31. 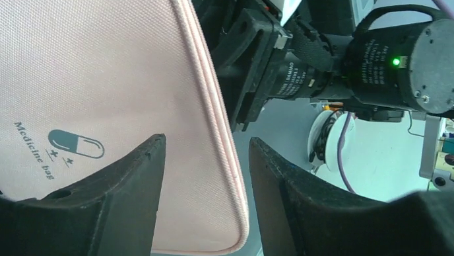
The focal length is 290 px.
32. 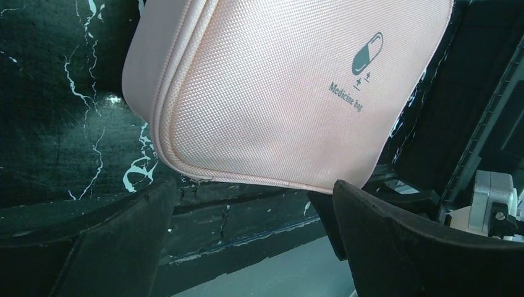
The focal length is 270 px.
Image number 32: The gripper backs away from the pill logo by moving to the left.
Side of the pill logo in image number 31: left.
